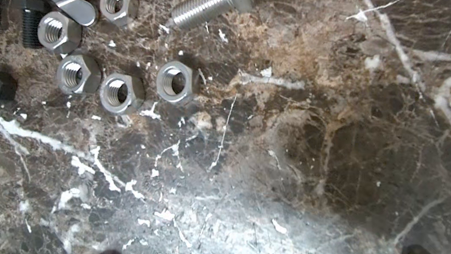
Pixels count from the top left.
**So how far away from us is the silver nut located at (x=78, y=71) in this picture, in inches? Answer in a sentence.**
Along the camera's viewing axis, the silver nut located at (x=78, y=71) is 7.9 in out.

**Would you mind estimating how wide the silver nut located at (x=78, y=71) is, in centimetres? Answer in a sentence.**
The real width of the silver nut located at (x=78, y=71) is roughly 2.9 cm.

